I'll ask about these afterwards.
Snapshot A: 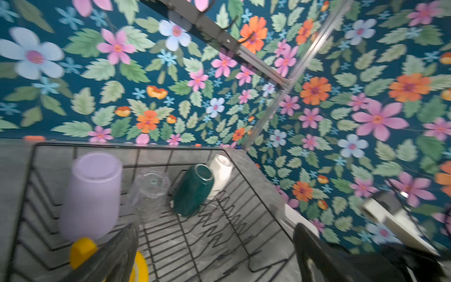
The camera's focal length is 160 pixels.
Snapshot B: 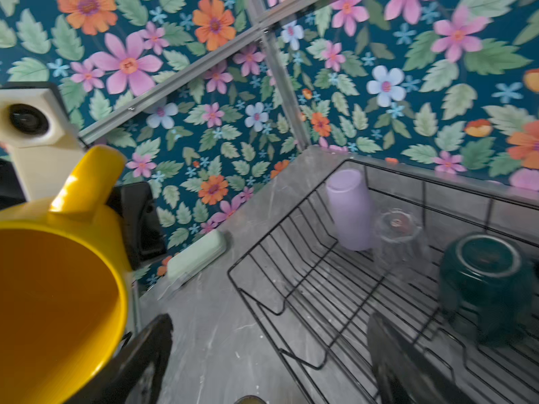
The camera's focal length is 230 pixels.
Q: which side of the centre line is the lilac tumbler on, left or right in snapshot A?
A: left
